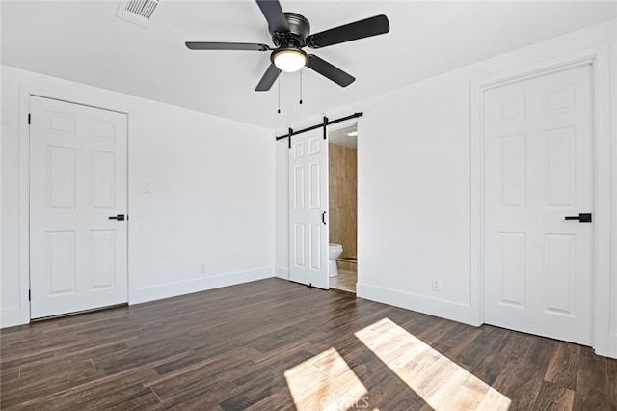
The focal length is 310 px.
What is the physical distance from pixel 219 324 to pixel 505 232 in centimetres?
282

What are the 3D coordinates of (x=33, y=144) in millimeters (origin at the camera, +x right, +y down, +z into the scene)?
(-2779, -618, 3082)

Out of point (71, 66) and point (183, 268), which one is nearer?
point (71, 66)

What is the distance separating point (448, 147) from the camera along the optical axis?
308 centimetres

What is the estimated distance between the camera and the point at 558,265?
2.53 metres

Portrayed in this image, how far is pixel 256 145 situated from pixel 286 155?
1.67 feet

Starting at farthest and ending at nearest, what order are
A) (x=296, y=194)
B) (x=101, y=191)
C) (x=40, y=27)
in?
(x=296, y=194) → (x=101, y=191) → (x=40, y=27)

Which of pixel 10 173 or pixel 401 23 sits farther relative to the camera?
pixel 10 173

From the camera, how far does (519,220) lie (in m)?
2.73

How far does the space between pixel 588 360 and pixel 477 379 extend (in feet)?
3.11

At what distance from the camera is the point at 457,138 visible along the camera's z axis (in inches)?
119

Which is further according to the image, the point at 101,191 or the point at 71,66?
the point at 101,191

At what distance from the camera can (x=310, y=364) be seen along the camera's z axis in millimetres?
2141

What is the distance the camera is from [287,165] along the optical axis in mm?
4898

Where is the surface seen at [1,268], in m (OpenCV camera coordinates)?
(-2.92, 0.60, 2.91)

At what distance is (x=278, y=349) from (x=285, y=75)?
255 centimetres

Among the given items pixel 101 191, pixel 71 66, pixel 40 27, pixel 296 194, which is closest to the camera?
pixel 40 27

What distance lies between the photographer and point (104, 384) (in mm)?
1920

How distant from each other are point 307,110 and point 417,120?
5.06ft

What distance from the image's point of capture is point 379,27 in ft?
5.96

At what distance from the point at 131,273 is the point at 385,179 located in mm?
3219

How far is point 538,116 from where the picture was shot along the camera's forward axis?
2633 millimetres

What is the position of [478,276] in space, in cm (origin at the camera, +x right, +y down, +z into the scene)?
(161, 67, 288)
